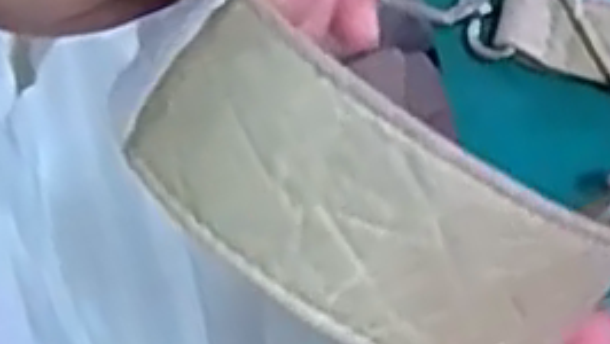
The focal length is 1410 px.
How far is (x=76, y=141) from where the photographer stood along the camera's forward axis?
0.544 meters

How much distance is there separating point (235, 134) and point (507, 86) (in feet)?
0.503

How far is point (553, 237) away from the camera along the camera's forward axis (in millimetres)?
249

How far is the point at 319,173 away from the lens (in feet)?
0.790

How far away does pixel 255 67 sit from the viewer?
0.809 ft

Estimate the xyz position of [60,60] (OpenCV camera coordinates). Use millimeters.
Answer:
(-96, -44, 561)

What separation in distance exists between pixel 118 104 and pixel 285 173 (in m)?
0.307

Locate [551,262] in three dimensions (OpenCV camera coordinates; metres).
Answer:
(0.044, 0.016, 0.253)

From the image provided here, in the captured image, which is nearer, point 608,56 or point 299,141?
point 299,141

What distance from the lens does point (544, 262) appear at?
0.252m

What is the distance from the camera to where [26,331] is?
18.41 inches

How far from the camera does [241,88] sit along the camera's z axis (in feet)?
0.809

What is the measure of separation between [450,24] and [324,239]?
0.515ft

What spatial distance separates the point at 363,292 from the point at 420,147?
0.027 metres

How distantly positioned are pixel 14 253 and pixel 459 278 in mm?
287

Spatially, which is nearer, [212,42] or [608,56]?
[212,42]

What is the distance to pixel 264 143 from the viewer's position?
0.798 feet

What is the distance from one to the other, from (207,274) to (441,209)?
0.288 meters

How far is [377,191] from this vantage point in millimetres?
239

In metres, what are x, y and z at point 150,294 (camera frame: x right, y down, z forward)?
(-0.056, 0.044, 0.512)

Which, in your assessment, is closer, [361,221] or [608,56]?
[361,221]
